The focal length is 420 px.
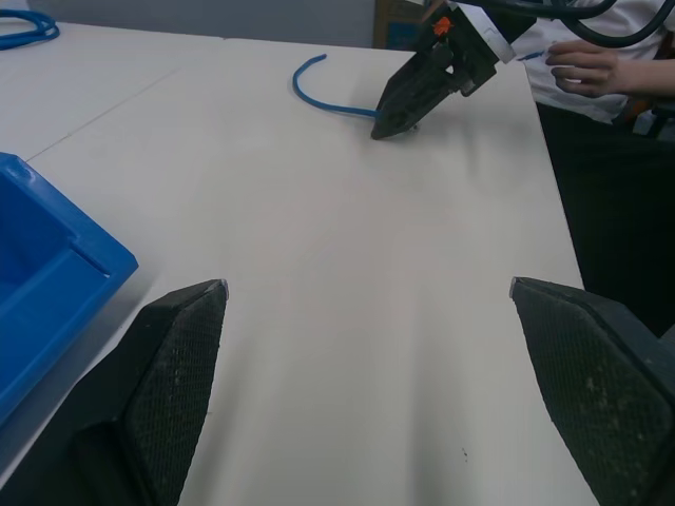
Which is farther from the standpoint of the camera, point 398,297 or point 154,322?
point 398,297

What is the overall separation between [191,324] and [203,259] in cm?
15.6

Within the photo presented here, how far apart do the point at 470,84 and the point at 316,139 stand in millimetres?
125

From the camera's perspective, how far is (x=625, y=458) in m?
0.06

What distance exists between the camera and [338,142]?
0.34m

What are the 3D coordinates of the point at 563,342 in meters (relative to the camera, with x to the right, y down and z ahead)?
(0.044, 0.017, 0.080)

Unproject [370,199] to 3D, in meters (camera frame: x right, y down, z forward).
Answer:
(0.022, -0.037, 0.278)

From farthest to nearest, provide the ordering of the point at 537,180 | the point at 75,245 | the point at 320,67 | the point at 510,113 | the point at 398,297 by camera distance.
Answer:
the point at 320,67 → the point at 510,113 → the point at 537,180 → the point at 398,297 → the point at 75,245

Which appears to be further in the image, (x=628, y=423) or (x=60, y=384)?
(x=60, y=384)

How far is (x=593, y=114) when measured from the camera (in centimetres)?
96.5

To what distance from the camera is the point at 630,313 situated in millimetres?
72

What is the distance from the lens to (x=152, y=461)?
6.2 centimetres

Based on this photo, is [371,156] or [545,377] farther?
[371,156]

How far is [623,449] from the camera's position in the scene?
6.3 cm

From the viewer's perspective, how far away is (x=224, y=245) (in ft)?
0.78

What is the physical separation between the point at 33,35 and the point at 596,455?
0.71 m

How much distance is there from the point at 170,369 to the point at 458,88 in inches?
11.70

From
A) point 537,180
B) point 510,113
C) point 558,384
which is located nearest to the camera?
point 558,384

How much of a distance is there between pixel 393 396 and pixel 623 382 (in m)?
0.12

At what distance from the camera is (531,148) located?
334 mm

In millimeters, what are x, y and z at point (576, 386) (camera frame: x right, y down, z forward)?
(44, 24, 75)

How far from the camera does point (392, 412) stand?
0.17 m

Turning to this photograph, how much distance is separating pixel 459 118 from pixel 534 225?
154mm
